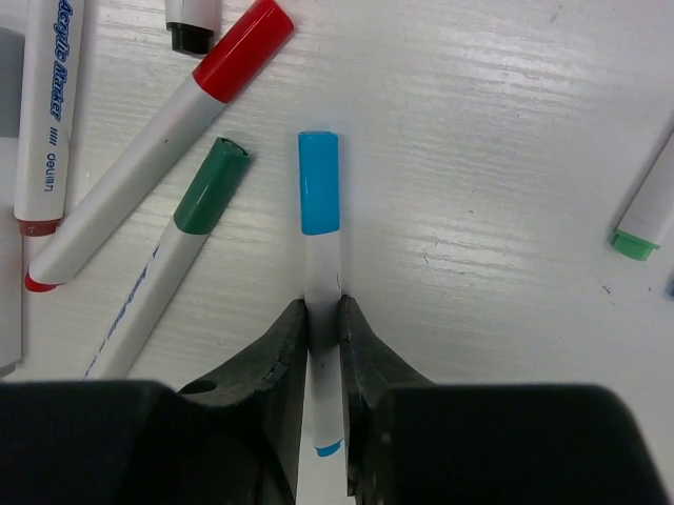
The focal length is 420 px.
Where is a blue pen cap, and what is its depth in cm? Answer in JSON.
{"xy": [319, 146], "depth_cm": 12.2}
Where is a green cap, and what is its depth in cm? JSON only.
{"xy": [212, 189], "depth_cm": 12.7}
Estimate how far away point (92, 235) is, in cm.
13.6
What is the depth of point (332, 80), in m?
0.121
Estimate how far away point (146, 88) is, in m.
0.123
